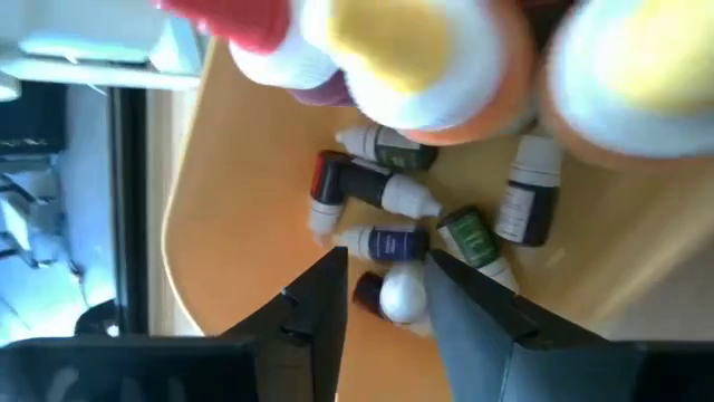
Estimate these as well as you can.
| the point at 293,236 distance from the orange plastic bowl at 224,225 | 4 cm |
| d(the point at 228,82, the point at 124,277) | 27 cm |
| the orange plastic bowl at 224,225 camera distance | 16 cm |
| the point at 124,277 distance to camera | 32 cm |
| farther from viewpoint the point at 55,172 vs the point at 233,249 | the point at 55,172 |
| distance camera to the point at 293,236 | 19 cm |
